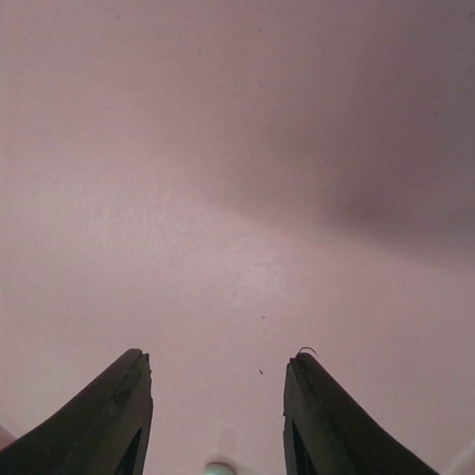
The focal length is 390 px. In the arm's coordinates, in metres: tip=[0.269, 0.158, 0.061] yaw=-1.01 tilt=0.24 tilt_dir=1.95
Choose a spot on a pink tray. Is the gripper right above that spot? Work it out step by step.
Pink tray: pixel (222, 185)
Where the gripper would land: (254, 278)
Gap right in the image ≈ -0.012 m
Gap up in the image ≈ 0.034 m
Image right, in the arm's axes = (cos(yaw), sin(yaw)) = (cos(-1.01), sin(-1.01)) = (0.532, -0.847)
Image up, in the arm's axes = (-sin(yaw), cos(yaw)) = (0.847, 0.532)
Move = gap right × image right + gap up × image up = -0.012 × (0.532, -0.847) + 0.034 × (0.847, 0.532) = (0.022, 0.028) m
Goal = tip + move = (0.269, 0.158) + (0.022, 0.028) = (0.291, 0.186) m
Distance to move = √(0.022² + 0.028²) = 0.036 m
Lined up (within 0.02 m)? 0.036 ≥ 0.02, so no
